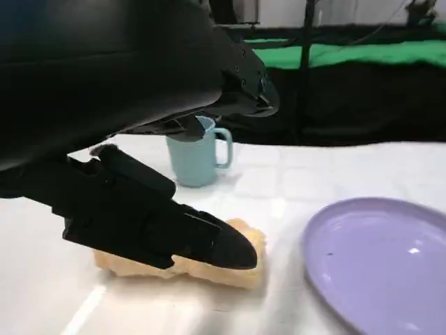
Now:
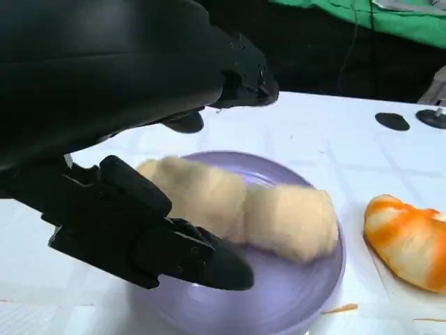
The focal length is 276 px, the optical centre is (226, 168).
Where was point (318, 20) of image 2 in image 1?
[425, 72]
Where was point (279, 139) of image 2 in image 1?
[413, 188]
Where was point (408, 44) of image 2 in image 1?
out of view
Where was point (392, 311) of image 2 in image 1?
out of view
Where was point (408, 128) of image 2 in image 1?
out of view
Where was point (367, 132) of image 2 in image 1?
out of view
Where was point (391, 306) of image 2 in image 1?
out of view
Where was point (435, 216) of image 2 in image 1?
out of view
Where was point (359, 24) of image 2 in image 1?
out of view
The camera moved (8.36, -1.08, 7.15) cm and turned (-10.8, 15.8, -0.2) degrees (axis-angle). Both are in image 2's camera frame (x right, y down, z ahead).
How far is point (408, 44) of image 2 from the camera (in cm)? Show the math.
In image 1: out of view, so can't triangulate
Depth by eye ≈ 72.8 cm
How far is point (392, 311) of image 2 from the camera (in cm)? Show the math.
In image 1: out of view, so can't triangulate
Depth by eye ≈ 21.9 cm
